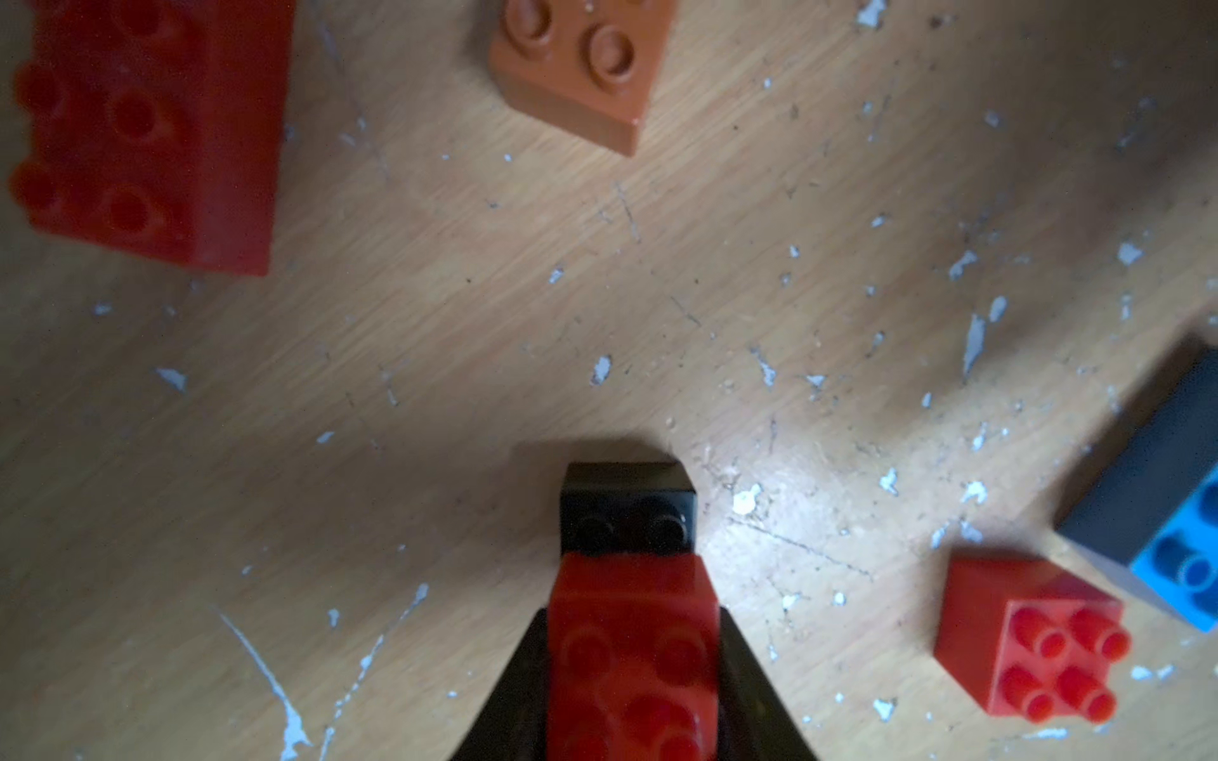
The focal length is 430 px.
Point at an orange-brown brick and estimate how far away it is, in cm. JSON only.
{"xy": [573, 59], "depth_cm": 8.2}
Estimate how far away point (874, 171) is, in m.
0.107
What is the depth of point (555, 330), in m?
0.108
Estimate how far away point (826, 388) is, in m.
0.115
